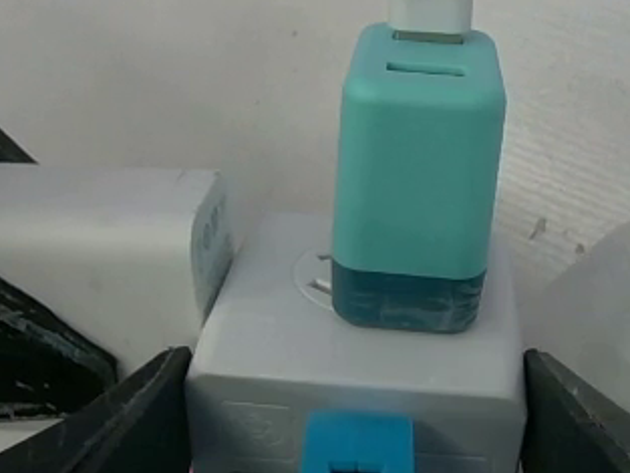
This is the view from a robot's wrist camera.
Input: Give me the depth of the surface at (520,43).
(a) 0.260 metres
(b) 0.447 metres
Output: a
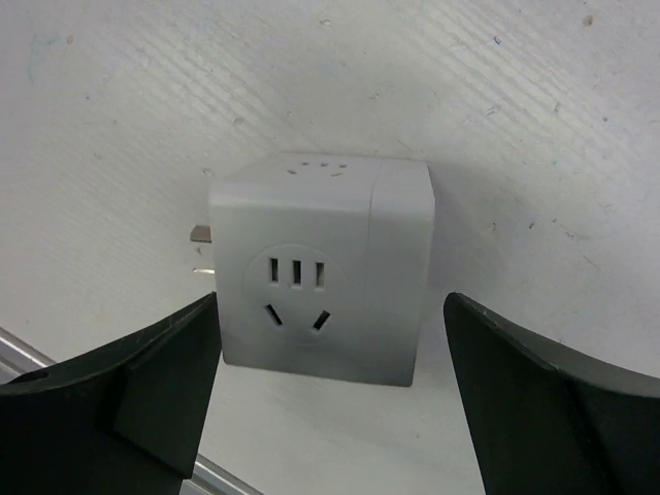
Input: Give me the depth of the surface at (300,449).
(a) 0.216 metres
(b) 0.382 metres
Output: a
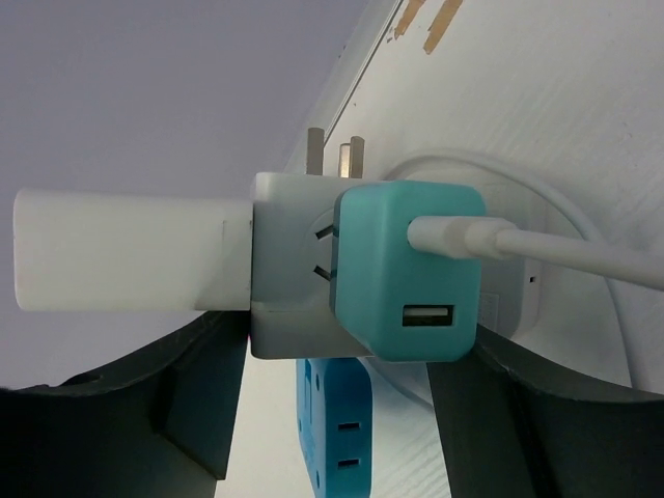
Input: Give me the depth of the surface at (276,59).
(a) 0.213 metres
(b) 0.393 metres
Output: a
